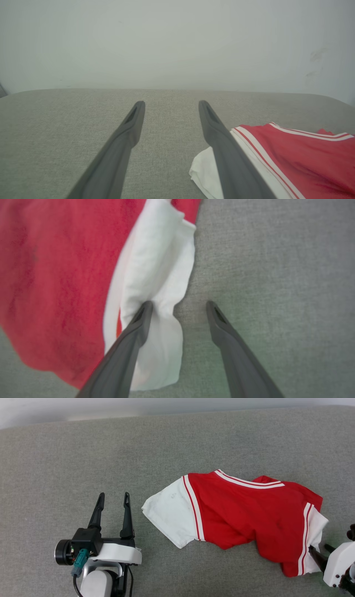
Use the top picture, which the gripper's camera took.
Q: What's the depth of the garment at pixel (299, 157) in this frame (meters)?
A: 0.186 m
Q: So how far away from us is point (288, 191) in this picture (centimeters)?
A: 16.0 cm
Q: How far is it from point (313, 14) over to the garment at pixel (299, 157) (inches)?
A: 24.8 in
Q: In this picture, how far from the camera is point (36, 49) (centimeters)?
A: 48.0 cm
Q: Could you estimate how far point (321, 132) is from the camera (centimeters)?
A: 24.9 cm
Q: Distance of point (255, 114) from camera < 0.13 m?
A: no
